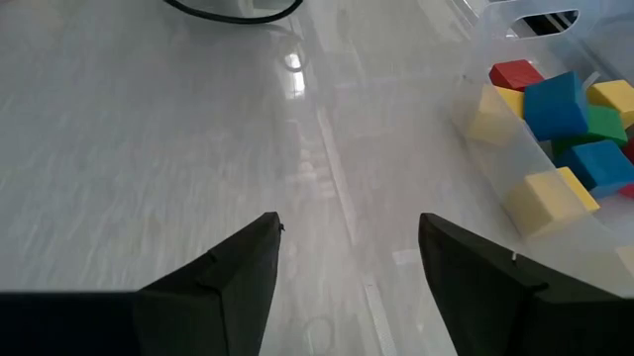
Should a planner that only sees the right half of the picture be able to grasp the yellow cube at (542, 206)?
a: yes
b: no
a
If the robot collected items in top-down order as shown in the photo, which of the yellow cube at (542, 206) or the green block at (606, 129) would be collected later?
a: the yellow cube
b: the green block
a
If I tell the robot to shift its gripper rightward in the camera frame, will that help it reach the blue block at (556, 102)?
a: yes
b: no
a
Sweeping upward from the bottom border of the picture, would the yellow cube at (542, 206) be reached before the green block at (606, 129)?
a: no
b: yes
b
